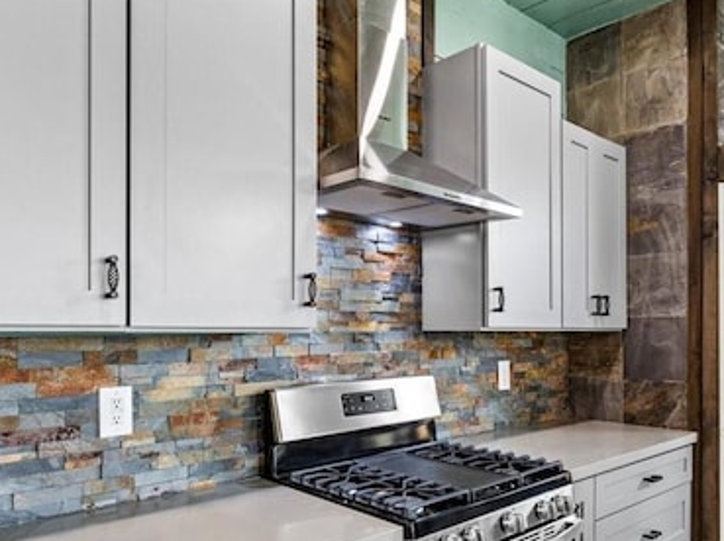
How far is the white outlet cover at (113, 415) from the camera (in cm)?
170.5
